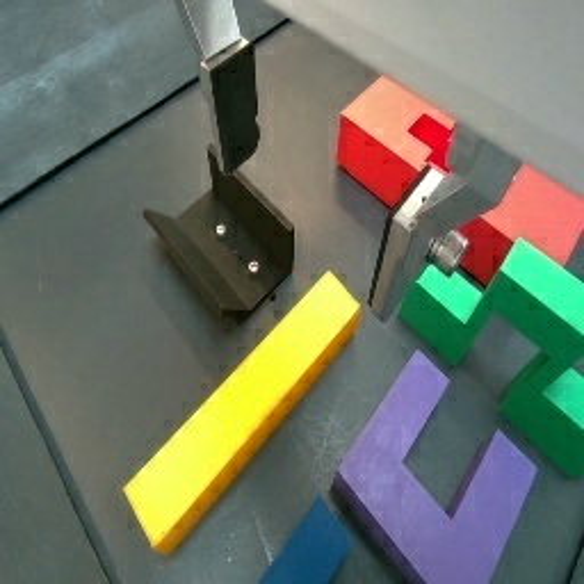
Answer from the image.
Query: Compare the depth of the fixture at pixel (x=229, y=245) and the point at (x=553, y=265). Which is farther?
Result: The farther one is the fixture at pixel (x=229, y=245).
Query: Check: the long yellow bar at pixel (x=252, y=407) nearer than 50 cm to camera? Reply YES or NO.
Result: YES
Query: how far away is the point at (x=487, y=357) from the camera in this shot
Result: Close to 31.5 cm.
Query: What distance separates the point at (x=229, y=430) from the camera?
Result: About 25.0 cm.
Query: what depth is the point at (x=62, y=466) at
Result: 27.5 cm, roughly.
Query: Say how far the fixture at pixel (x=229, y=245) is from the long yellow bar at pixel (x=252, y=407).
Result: About 14.6 cm, straight-line.
